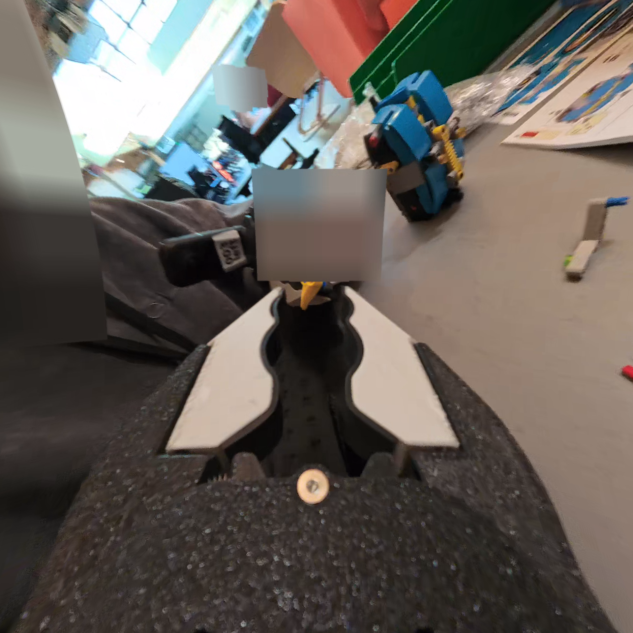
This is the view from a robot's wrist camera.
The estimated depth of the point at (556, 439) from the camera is 13.9 cm.
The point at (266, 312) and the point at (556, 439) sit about 16.4 cm from each other.
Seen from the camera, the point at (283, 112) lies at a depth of 248.4 cm.
